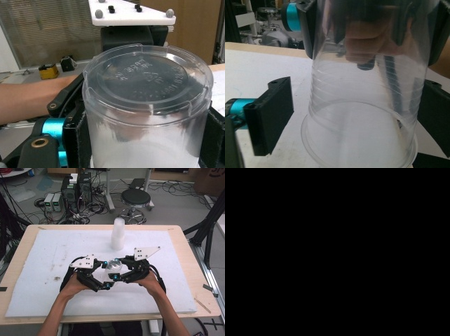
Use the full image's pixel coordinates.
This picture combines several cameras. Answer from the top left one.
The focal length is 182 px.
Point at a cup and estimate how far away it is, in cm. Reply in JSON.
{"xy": [146, 125], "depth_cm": 6.7}
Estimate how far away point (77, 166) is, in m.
0.080
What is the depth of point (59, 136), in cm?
7.7
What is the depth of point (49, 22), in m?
2.251
